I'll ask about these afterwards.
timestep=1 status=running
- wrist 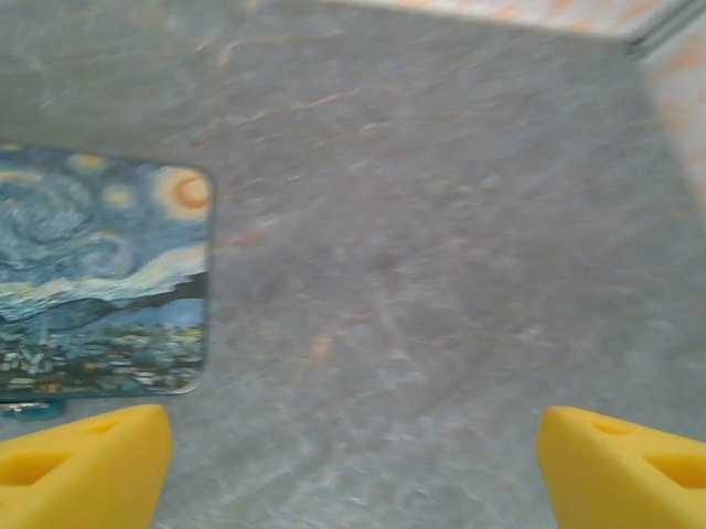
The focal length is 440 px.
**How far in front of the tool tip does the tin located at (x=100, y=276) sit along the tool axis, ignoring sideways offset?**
12.3 cm.

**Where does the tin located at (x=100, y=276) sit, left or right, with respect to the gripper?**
Left.

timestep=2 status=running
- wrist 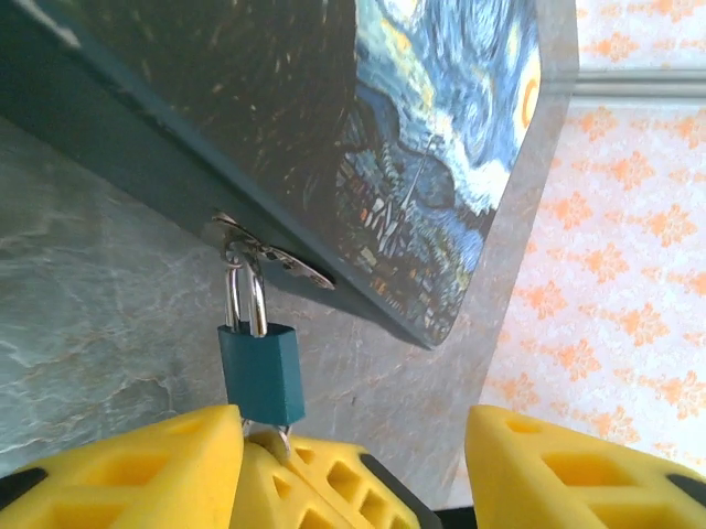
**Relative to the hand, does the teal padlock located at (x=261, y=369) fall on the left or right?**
Left.

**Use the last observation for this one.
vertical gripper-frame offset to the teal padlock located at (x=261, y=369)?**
Up by 0.1 cm.

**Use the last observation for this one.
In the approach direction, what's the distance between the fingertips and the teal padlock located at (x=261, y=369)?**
1.7 cm.

